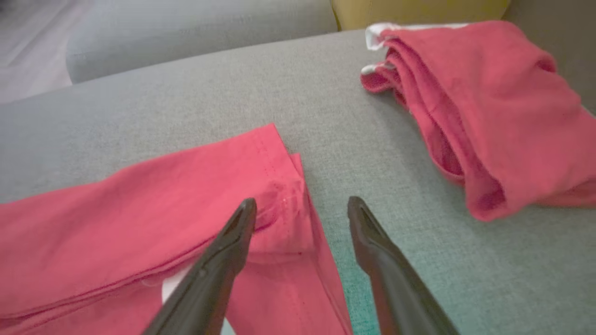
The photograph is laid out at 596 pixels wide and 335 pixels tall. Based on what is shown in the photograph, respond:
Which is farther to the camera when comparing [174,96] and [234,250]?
[174,96]

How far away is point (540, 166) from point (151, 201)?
224 millimetres

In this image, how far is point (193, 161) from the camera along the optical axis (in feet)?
0.489

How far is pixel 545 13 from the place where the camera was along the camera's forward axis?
0.362 meters

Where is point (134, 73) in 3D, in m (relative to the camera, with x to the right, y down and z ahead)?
(-0.194, -0.133, 0.265)

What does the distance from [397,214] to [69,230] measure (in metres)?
0.198

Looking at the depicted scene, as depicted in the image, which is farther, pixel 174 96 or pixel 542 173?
pixel 174 96

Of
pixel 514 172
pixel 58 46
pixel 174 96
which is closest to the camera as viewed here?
pixel 514 172

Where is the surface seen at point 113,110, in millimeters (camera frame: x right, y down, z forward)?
(-178, -73, 216)

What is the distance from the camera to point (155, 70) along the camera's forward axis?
0.865 ft

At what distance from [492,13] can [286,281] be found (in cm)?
59.8

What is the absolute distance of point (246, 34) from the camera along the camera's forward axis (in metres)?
0.418

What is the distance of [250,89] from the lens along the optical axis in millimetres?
216

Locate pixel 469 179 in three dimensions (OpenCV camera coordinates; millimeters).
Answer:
(89, -3, 118)

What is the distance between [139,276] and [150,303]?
0.016 meters

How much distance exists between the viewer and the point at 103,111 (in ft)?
0.708

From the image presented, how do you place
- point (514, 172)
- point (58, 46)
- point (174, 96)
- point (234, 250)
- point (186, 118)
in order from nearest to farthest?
point (234, 250) < point (514, 172) < point (186, 118) < point (174, 96) < point (58, 46)

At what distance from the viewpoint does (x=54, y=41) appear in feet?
4.049

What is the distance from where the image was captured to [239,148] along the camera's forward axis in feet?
0.505

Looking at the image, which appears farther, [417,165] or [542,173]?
[417,165]

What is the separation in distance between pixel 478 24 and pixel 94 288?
302 millimetres

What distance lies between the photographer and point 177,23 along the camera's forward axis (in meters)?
0.402

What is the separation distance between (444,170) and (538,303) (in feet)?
0.286
